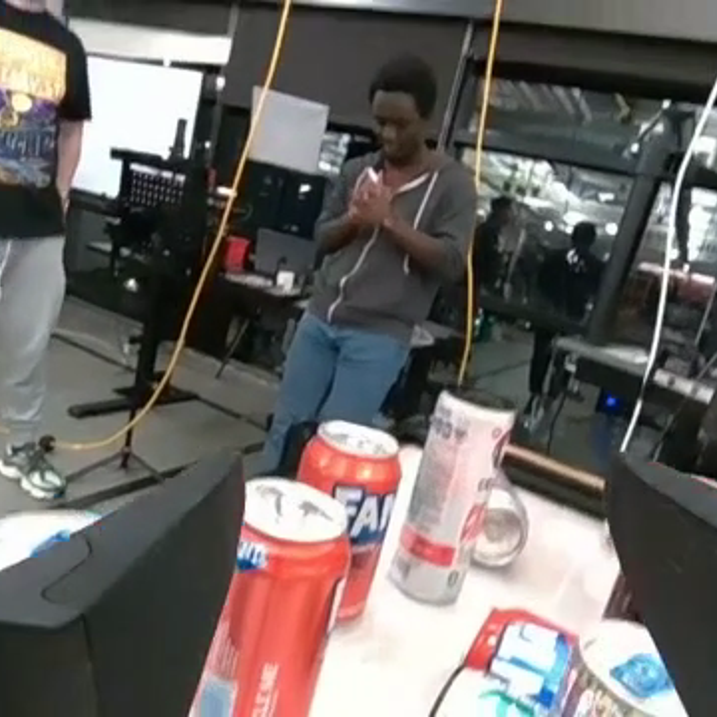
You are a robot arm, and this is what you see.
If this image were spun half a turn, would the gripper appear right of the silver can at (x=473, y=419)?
Yes
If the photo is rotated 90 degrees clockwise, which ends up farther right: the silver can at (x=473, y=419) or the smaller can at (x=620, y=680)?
The silver can
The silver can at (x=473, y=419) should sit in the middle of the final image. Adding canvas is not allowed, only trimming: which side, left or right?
Left
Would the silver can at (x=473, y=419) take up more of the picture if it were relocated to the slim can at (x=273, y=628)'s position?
Yes
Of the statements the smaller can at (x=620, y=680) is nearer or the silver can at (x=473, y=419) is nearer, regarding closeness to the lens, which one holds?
The smaller can is nearer
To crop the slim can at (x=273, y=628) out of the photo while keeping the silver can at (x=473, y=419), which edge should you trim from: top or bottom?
Bottom
